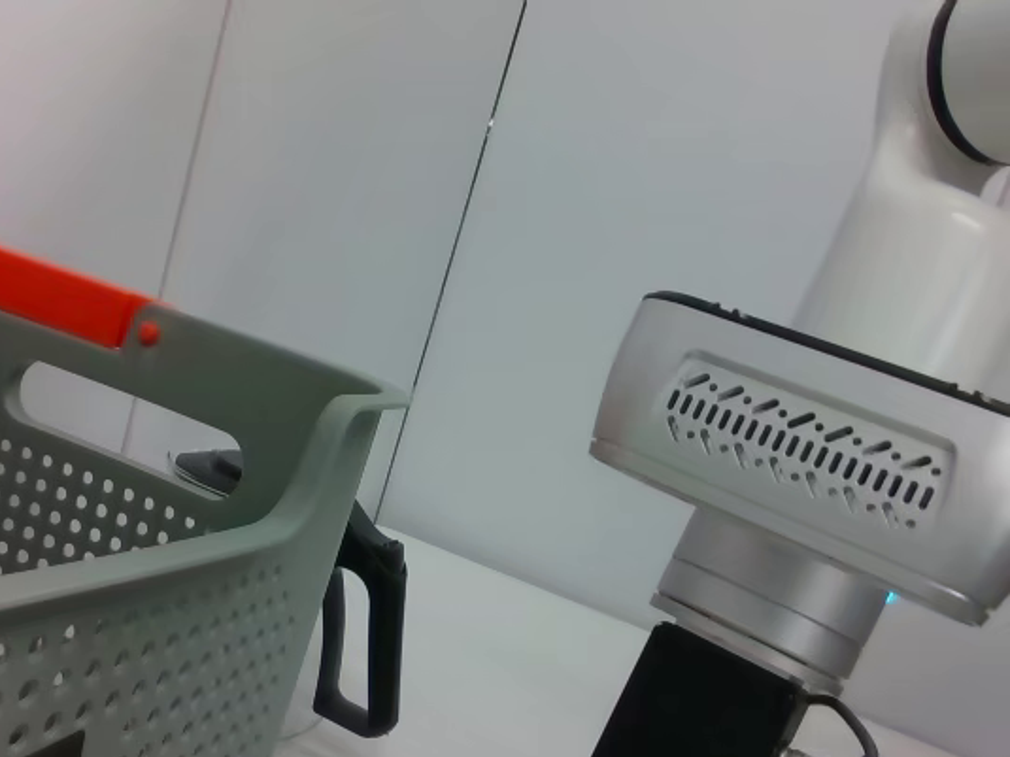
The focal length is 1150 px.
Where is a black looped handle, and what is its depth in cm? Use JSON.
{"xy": [370, 555], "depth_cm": 50.8}
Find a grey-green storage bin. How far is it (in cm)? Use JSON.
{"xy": [55, 637], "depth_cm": 23.9}
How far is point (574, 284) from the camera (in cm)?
91.1
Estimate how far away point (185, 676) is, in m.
0.30
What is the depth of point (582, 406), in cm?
91.4
